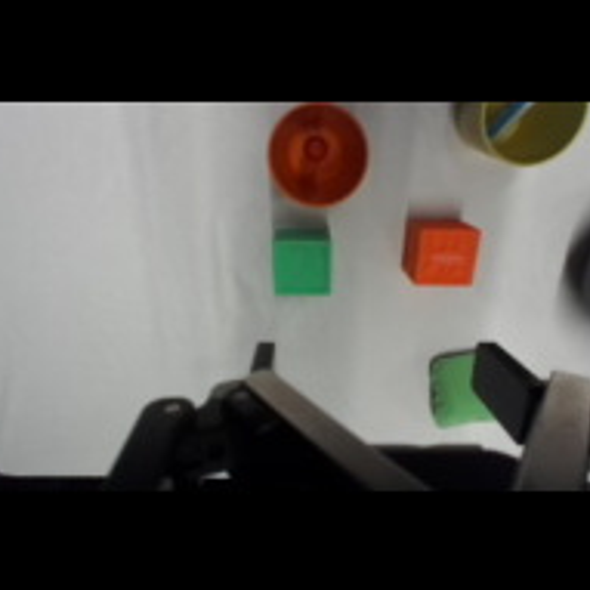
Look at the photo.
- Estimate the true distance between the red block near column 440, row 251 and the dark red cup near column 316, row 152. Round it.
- 15 centimeters.
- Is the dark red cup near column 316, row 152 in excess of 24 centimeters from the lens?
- Yep.
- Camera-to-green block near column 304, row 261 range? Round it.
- 35 centimeters.
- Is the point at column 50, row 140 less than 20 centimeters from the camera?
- Nope.
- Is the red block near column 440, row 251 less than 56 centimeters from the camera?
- Yep.
